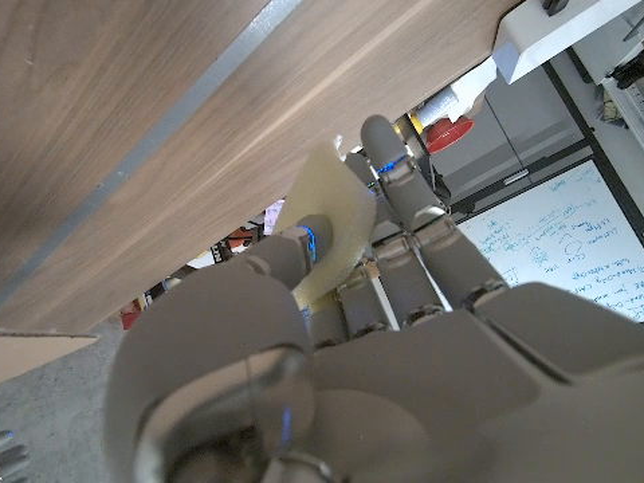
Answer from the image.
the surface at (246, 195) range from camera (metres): 0.44
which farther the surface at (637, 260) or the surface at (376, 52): surface at (637, 260)
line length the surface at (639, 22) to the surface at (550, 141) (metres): 0.53
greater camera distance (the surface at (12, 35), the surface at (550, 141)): surface at (550, 141)
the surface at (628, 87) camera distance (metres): 1.61
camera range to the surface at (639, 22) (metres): 1.42
